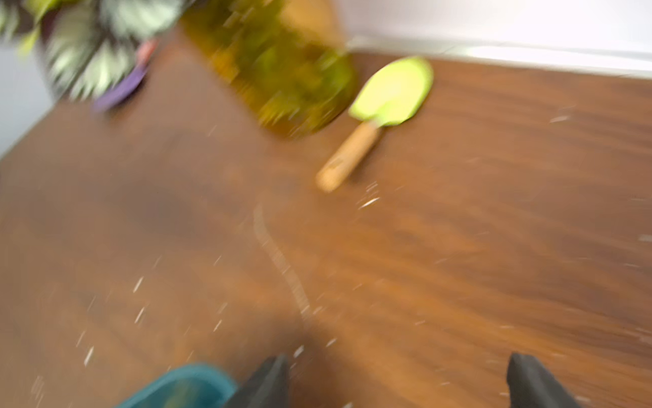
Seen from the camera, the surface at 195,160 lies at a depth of 47 cm.
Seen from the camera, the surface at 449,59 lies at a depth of 38 cm.
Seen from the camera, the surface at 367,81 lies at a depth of 42 cm.
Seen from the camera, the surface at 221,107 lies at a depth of 51 cm.
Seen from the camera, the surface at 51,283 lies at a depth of 46 cm.
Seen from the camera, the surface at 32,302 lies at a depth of 45 cm.
